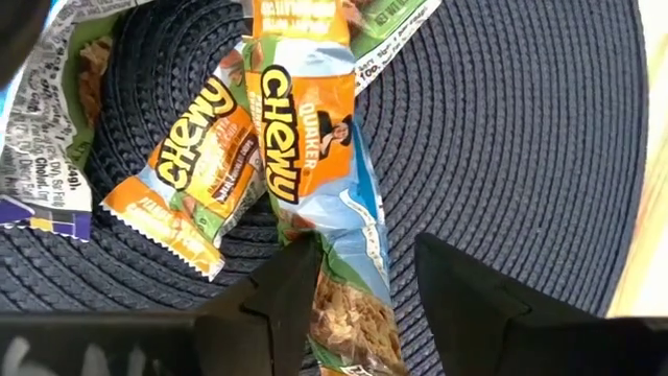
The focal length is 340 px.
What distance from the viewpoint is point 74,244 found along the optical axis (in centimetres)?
10.6

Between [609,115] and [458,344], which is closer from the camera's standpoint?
[458,344]

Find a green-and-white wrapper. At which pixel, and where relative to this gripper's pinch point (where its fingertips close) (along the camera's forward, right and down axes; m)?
[47,116], offset (-0.018, -0.089, -0.040)

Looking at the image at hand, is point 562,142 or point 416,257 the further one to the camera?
point 562,142

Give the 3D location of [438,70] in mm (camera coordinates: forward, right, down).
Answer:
(141, 43, -51)

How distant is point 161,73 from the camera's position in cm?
11.2

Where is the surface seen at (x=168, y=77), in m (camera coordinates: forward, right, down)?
(0.113, -0.056, -0.038)

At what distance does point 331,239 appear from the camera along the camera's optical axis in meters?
0.094

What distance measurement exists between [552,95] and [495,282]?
0.127m

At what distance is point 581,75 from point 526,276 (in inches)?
3.95

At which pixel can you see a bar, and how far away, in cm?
[314,188], 9.0 cm

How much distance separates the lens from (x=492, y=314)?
6.3 cm

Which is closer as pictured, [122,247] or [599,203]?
[122,247]

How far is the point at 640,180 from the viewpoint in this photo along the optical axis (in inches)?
6.87

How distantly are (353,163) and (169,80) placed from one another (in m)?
0.070

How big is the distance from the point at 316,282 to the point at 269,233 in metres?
0.032

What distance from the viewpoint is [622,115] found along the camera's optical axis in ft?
0.555

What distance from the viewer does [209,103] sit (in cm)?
10.8

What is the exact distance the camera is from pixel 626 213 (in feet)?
0.563
